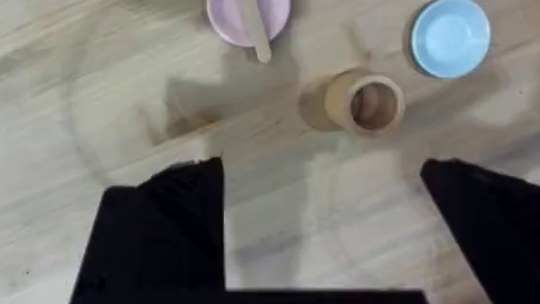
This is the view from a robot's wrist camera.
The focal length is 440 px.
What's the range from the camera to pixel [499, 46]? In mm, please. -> 468 millimeters
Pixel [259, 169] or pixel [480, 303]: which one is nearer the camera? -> pixel [259, 169]
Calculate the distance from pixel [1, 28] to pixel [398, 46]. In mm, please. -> 386 millimeters
